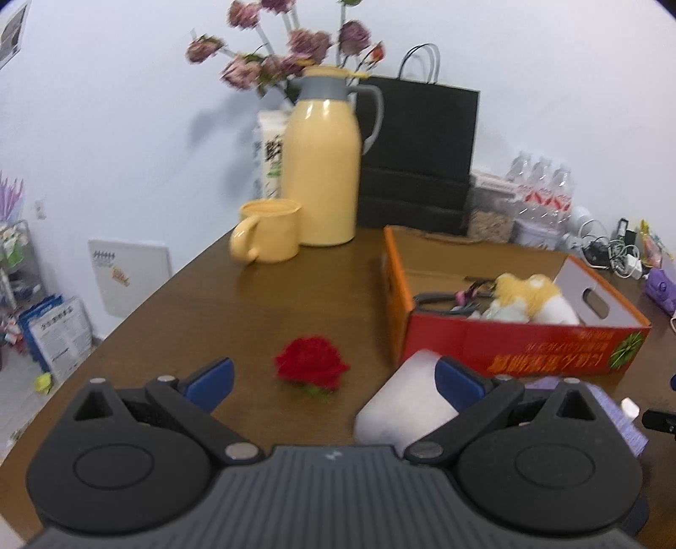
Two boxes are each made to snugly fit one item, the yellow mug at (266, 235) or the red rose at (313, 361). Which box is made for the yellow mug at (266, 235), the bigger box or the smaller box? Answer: the bigger box
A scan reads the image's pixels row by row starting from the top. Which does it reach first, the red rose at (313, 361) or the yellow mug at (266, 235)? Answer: the yellow mug
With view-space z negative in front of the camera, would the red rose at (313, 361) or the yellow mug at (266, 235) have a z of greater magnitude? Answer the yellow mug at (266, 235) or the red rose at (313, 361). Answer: the yellow mug
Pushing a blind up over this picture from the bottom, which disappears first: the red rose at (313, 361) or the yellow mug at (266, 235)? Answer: the red rose
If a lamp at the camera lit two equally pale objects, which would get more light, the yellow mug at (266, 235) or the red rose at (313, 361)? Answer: the red rose
